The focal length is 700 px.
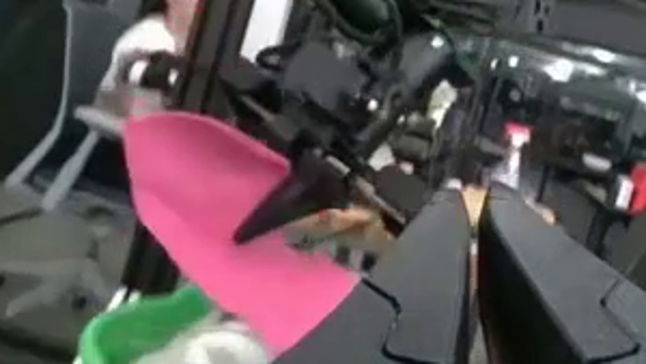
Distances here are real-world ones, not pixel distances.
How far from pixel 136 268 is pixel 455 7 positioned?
1.071 ft

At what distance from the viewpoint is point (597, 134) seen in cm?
410.1

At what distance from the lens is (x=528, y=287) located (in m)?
0.076

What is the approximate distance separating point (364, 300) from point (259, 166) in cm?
40.9

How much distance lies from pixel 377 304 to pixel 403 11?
45.2cm

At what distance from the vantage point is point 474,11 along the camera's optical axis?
476mm

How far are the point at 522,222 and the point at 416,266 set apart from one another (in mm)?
19

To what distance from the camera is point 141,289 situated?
590 millimetres

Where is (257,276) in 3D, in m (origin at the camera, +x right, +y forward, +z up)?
(-0.038, 0.452, -0.057)

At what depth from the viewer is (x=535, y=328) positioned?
74mm

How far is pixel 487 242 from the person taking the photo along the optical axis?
0.310 ft

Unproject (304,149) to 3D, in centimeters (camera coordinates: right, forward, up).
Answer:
(-1.0, 47.3, 2.2)

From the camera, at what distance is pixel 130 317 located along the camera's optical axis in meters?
0.499

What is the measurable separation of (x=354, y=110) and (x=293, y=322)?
0.135 metres

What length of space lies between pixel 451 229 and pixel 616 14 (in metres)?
0.489

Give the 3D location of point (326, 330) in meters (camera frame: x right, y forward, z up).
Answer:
(0.001, 0.067, -0.013)

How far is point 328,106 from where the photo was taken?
0.450 metres

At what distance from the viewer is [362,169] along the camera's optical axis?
45.5 centimetres
